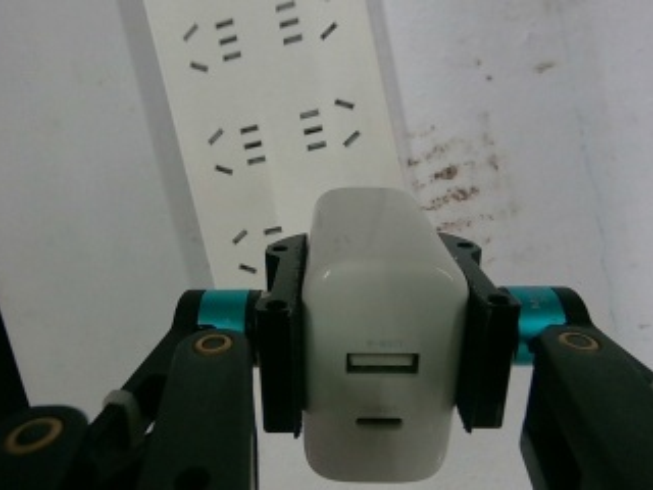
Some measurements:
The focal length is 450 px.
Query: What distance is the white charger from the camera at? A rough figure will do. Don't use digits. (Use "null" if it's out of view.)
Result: three inches
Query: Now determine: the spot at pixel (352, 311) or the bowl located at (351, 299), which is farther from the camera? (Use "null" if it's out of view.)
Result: null
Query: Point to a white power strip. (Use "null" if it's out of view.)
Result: (268, 123)
